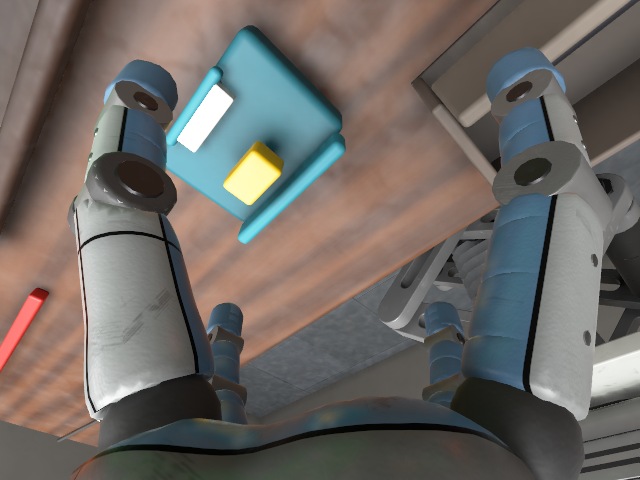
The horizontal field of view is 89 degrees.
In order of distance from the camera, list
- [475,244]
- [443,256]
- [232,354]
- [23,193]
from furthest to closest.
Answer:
[475,244] > [443,256] > [23,193] > [232,354]

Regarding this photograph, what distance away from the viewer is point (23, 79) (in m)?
0.18

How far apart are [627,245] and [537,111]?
1.395 ft

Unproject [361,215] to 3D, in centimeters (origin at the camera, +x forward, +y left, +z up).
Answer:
(27.6, -3.5, 2.1)

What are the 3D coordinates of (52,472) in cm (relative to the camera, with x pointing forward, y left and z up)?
(141.9, 117.4, -102.0)

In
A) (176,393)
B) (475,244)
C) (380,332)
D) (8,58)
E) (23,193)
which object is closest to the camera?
(176,393)

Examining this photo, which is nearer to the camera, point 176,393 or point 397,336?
point 176,393

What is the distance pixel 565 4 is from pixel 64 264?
0.42 meters

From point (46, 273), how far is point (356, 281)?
321mm

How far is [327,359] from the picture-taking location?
69.01 inches

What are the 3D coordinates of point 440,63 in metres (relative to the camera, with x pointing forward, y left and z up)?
(0.198, -0.074, 0.108)

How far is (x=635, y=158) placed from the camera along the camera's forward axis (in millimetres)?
981

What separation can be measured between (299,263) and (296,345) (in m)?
1.47

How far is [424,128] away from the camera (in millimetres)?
227

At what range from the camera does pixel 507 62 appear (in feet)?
0.28

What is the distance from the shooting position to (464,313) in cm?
41.1

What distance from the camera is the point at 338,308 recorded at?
1.48 meters

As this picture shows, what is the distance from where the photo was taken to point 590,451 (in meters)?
0.26

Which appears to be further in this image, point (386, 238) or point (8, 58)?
point (386, 238)

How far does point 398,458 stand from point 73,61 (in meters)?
0.28

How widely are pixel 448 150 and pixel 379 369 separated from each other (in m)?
1.67

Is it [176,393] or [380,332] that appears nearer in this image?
[176,393]

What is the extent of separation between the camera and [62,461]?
1.46 m
